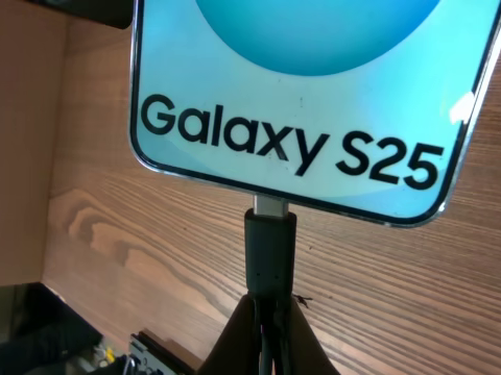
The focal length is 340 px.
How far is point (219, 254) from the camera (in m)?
0.434
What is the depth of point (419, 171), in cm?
6.1
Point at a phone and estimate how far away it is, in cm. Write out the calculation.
Pixel: (308, 98)
Edge pixels: (130, 113), (477, 113)
Apparent size = 477 − 130 = 347 px
Real size ≈ 6.8 cm
Depth = focal length × real size / apparent size = 340 × 6.8 / 347 = 6.7 cm
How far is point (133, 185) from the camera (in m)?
0.557
